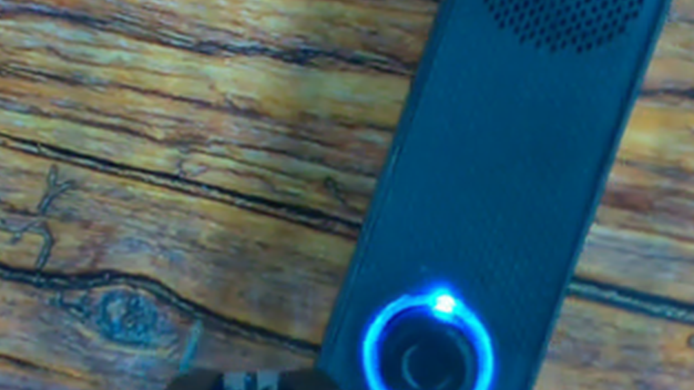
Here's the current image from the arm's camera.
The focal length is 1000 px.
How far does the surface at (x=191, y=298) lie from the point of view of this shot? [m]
The depth is 0.346 metres.
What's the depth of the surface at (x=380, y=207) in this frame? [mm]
290 millimetres.
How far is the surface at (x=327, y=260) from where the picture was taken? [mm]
It's roughly 346 millimetres from the lens.
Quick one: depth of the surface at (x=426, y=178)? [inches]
Roughly 11.3 inches from the viewpoint.
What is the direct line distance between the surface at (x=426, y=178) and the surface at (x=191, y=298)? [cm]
~10.4 centimetres
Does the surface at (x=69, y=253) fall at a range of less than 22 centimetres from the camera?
no
